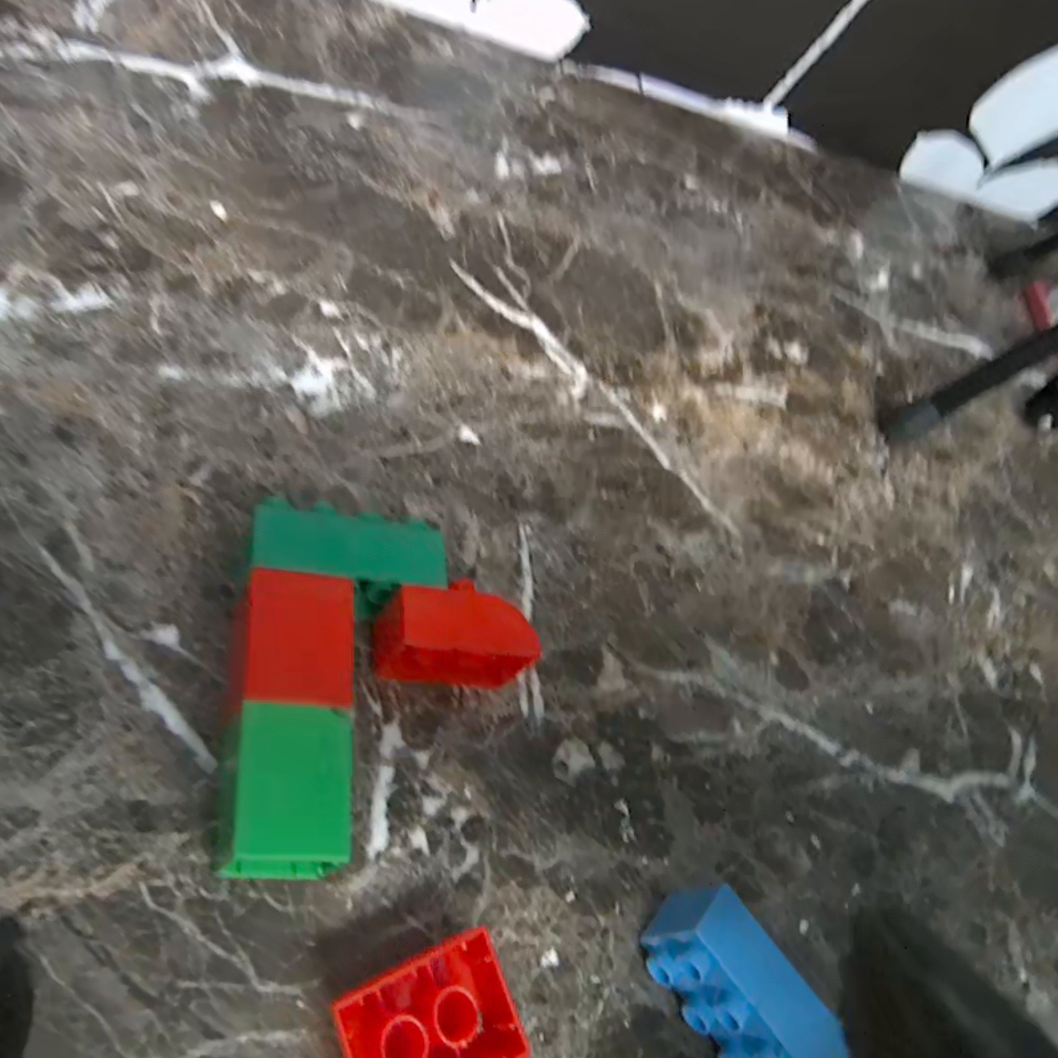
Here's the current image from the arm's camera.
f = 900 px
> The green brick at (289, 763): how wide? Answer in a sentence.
In reality, the green brick at (289, 763) is 1.4in wide.
